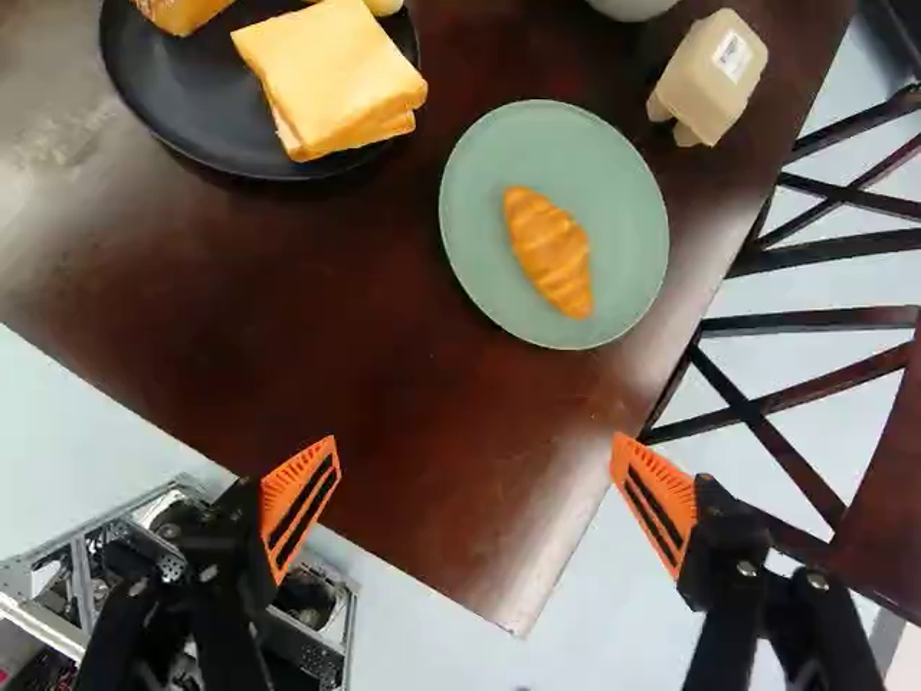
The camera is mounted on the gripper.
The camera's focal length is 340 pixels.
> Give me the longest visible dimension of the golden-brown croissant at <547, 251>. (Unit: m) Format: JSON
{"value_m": 0.110}
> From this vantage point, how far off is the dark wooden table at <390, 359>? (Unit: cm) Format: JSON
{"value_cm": 31.1}
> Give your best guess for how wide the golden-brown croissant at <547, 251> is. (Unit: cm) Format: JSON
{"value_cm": 6.8}
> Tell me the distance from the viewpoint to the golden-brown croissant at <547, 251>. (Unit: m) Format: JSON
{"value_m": 0.315}
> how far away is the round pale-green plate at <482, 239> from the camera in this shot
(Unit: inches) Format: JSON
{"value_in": 13.1}
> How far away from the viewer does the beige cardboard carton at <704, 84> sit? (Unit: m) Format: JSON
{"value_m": 0.346}
